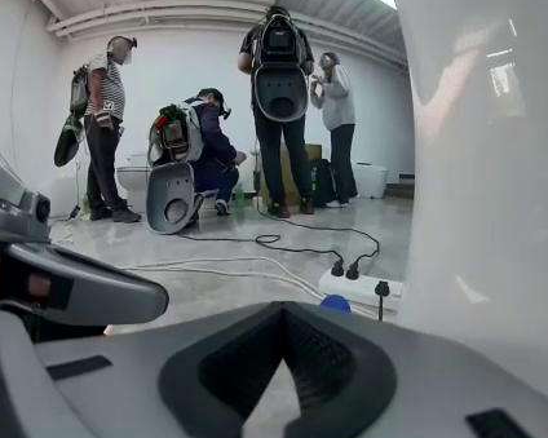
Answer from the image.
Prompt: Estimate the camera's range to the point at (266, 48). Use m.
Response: Depth: 1.02 meters.

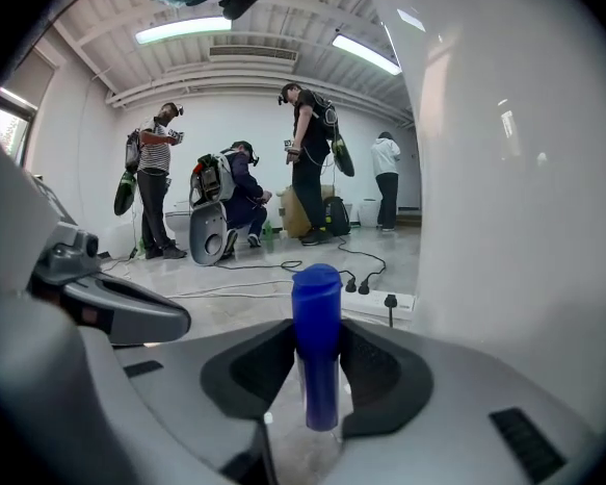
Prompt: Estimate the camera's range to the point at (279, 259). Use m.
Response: Depth: 1.00 meters.

